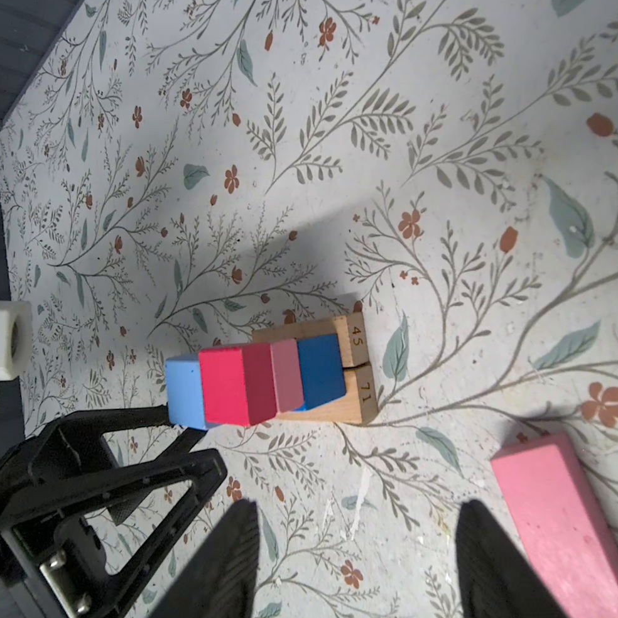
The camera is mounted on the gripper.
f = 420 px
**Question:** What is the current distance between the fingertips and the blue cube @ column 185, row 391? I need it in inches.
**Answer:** 4.9 in

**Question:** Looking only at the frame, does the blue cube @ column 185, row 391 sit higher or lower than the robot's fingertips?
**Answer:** Higher

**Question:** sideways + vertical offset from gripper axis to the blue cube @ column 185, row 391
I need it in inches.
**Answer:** 3.0 in to the left, then 1.6 in down

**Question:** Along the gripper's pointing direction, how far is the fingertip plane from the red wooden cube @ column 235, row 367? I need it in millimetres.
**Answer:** 76 mm

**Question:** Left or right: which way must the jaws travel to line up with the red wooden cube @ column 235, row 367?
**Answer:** Left

